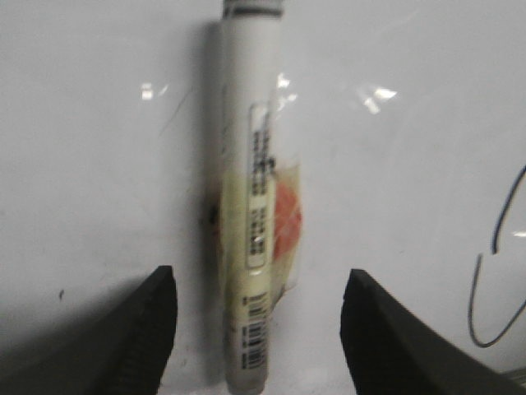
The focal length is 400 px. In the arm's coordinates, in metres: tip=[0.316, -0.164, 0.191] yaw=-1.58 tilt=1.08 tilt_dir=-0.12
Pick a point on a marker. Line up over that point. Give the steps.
Marker: at (251, 206)
Going straight down, the gripper lands at: (259, 300)
Gap right in the image ≈ -0.009 m
Gap up in the image ≈ 0.017 m
Image right, in the arm's axes = (cos(yaw), sin(yaw)) = (cos(-1.58), sin(-1.58)) = (-0.009, -1.000)
Image up, in the arm's axes = (-sin(yaw), cos(yaw)) = (1.000, -0.009)
Move = gap right · image right + gap up · image up = -0.009 · (-0.009, -1.000) + 0.017 · (1.000, -0.009) = (0.017, 0.009) m
Target = tip + move = (0.316, -0.164) + (0.017, 0.009) = (0.333, -0.155) m
Length of the move = √(0.017² + 0.009²) = 0.019 m
Lined up already (within 0.02 m)? 0.019 < 0.02, so yes
